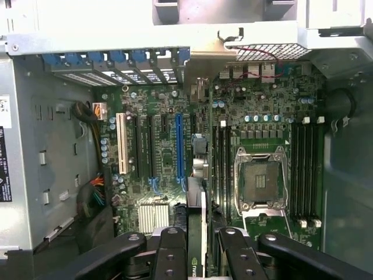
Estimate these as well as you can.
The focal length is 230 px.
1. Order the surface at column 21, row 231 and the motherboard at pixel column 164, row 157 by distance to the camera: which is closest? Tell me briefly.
That's the surface at column 21, row 231.
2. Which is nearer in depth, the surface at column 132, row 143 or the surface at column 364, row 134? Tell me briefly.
The surface at column 364, row 134.
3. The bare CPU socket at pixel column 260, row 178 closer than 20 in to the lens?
yes
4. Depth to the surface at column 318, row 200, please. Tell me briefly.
Its depth is about 13.1 in.
